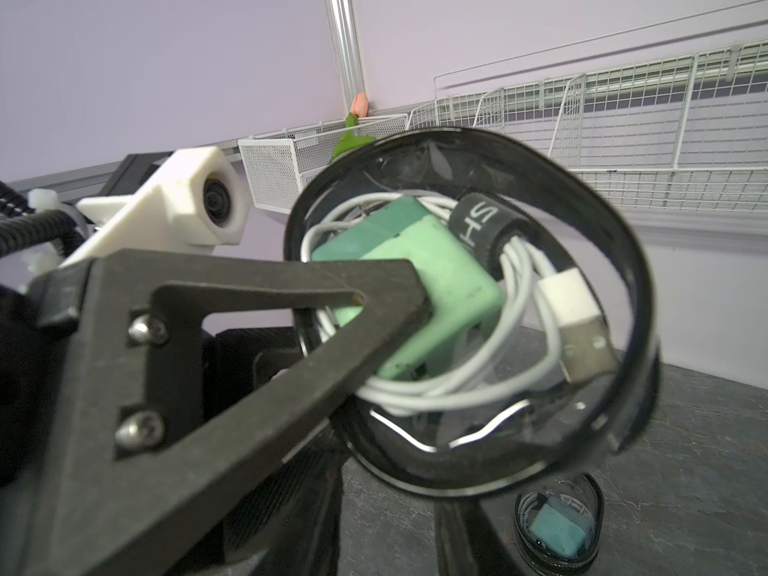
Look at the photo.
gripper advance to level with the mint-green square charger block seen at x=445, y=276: 0.014 m
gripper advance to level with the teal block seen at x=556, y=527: 0.129 m
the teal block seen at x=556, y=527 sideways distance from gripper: right: 0.168 m
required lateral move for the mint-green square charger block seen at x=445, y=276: right
